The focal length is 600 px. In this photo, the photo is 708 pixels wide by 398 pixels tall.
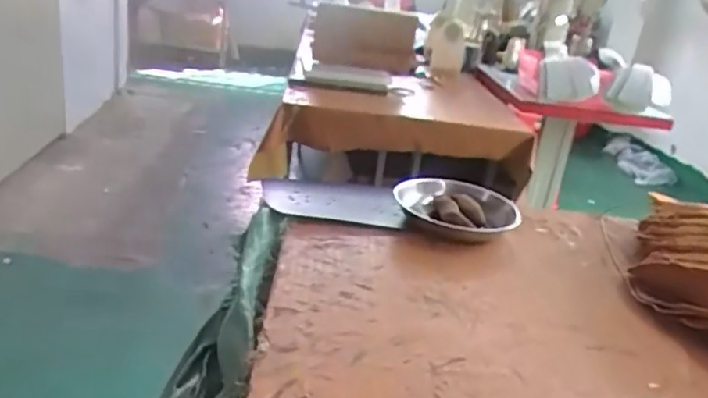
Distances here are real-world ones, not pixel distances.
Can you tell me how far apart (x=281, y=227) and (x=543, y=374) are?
0.423 m

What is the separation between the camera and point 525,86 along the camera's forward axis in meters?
2.262

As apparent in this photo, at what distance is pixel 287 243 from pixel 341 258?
8.1cm

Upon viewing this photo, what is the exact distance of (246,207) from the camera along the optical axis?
2702mm

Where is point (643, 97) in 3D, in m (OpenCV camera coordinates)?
(0.872, -0.305, 1.807)

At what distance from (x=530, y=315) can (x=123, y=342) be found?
47.83 inches

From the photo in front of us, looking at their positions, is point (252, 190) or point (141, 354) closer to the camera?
point (141, 354)

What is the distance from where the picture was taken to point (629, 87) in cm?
177.2

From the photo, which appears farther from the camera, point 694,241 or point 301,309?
point 694,241

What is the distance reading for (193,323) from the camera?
156.3 centimetres

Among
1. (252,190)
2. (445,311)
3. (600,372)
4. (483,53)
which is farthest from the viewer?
(252,190)

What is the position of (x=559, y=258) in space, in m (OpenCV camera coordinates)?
(0.321, 0.093, 0.938)

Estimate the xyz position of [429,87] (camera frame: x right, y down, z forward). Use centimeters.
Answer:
(25.0, -37.0, 199.0)

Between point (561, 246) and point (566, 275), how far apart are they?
10.1 centimetres

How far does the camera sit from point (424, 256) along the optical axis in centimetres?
88.1

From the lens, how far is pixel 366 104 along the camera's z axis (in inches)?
74.85

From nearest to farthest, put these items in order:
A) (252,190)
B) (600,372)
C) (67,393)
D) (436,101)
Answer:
(600,372), (67,393), (436,101), (252,190)

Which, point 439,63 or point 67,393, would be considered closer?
point 67,393

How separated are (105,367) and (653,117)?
1.751m

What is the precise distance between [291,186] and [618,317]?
0.544 meters

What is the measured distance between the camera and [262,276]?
32.65 inches

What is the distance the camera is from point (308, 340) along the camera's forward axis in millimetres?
656

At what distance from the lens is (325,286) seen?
0.772m
